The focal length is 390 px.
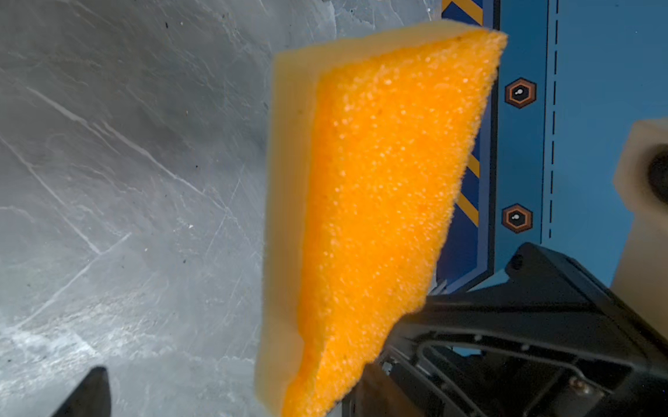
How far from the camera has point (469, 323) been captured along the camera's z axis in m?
0.17

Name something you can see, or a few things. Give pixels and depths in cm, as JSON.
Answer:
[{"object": "sponge", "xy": [375, 214], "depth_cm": 11.1}]

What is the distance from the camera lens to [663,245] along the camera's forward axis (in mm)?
188

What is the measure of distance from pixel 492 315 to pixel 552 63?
0.66 metres

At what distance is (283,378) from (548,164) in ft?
2.35

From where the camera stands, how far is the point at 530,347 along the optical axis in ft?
0.57

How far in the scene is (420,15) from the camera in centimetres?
60.6

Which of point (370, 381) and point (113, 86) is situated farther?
point (113, 86)

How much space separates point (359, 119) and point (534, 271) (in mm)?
150

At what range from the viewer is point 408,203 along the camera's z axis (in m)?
0.12

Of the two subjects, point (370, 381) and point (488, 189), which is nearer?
point (370, 381)

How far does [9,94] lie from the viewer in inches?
5.58

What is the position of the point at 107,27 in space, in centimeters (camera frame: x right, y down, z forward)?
(-11.9, -9.0, 17.9)

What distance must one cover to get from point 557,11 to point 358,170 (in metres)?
0.74

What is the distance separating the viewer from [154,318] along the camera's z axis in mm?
228

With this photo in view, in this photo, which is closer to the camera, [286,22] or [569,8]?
[286,22]

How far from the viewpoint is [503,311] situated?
18.2cm

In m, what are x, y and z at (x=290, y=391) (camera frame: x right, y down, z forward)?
(-0.015, 0.052, 0.126)
